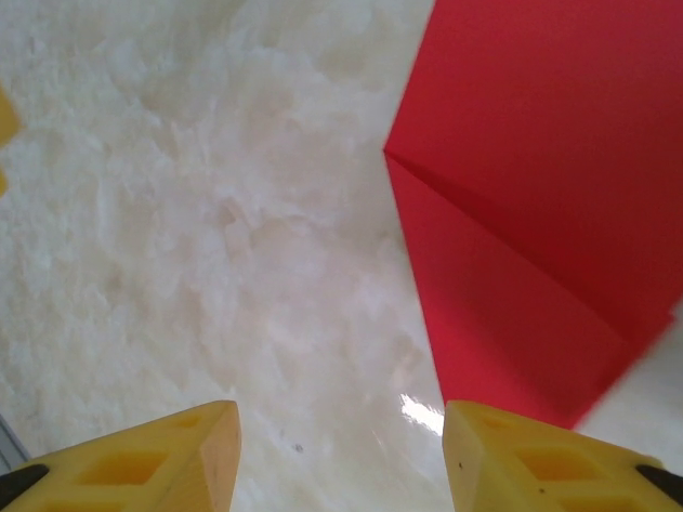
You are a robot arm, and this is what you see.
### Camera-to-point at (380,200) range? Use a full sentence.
Measured from the camera, the point at (380,200) is 6.1 inches away.

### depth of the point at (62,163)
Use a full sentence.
Measured from the camera, the point at (62,163) is 11.6 inches away.

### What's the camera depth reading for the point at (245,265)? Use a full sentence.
Looking through the camera, the point at (245,265) is about 7.7 inches away.

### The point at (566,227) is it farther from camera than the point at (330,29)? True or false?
False

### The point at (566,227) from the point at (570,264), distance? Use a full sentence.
Going straight from the point at (566,227) to the point at (570,264) covers 0.4 inches.

